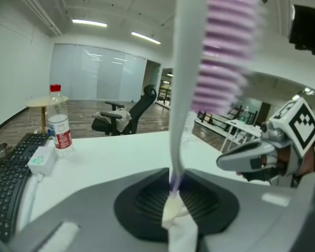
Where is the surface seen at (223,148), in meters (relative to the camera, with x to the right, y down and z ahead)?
(1.512, 0.545, 1.889)

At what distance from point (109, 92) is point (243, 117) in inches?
192.66

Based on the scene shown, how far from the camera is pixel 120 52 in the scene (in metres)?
3.632

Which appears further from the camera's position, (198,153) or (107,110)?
(107,110)

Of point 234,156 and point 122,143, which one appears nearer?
point 234,156

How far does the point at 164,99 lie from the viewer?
15.881ft

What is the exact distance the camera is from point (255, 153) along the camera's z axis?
0.327 ft

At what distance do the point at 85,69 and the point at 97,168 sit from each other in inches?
189.31

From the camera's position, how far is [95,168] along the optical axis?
25.7cm

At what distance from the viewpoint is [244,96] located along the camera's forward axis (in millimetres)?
4057

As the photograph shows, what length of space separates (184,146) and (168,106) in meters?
4.576

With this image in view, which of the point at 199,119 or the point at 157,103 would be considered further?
the point at 157,103

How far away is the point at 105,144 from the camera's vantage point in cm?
36.6

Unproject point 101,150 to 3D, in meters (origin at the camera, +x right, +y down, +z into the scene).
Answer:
(-0.209, 0.088, 0.331)

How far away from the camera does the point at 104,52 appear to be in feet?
10.856

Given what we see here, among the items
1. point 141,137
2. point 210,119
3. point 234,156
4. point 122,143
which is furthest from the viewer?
point 210,119

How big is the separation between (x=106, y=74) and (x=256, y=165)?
196.48 inches

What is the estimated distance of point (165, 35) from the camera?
3497 mm

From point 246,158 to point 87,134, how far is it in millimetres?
2106

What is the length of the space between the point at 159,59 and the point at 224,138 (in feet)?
16.197

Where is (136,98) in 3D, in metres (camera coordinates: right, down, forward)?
(-1.149, -1.460, 4.972)

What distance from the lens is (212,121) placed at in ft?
11.065

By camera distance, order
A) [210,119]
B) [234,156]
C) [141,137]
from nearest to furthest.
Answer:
[234,156] < [141,137] < [210,119]
